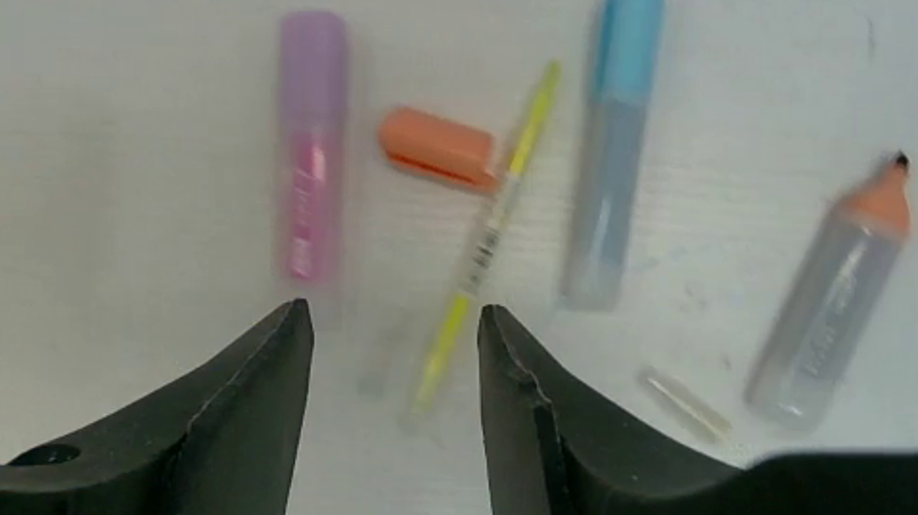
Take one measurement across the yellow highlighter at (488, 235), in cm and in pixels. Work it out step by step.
True size ≈ 14.1 cm
Opposite edges: (416, 413), (558, 64)
Apparent size = √((558 − 416)² + (413 − 64)²) = 377 px
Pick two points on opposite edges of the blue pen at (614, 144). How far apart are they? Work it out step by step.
True size ≈ 1.9 cm
Opposite edges: (586, 140), (641, 148)
Apparent size = √((641 − 586)² + (148 − 140)²) = 56 px
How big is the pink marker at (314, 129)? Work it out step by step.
True size ≈ 10.5 cm
Opposite edges: (314, 12), (314, 295)
Apparent size = 295 − 12 = 283 px
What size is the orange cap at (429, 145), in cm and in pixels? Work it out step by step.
True size ≈ 4.0 cm
Opposite edges: (380, 130), (488, 164)
Apparent size = √((488 − 380)² + (164 − 130)²) = 113 px
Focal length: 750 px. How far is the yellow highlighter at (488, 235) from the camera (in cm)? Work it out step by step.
Depth = focal length × true size / apparent size = 750 × 14.1 / 377 = 28.1 cm
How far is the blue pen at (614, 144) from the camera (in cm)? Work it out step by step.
Depth = focal length × true size / apparent size = 750 × 1.9 / 56 = 25.4 cm
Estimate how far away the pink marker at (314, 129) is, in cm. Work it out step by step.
Depth = focal length × true size / apparent size = 750 × 10.5 / 283 = 27.8 cm
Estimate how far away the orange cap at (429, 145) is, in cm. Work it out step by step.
Depth = focal length × true size / apparent size = 750 × 4.0 / 113 = 26.5 cm
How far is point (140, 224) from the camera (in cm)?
29.5
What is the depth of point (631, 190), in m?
0.267
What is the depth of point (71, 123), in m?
0.301
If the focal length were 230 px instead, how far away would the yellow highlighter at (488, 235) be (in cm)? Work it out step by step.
Depth = focal length × true size / apparent size = 230 × 14.1 / 377 = 8.6 cm
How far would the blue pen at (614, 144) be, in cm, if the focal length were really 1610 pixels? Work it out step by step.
Depth = focal length × true size / apparent size = 1610 × 1.9 / 56 = 54.6 cm
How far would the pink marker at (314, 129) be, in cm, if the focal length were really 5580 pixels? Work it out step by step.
Depth = focal length × true size / apparent size = 5580 × 10.5 / 283 = 207.0 cm
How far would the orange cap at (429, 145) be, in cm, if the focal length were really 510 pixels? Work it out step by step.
Depth = focal length × true size / apparent size = 510 × 4.0 / 113 = 18.1 cm
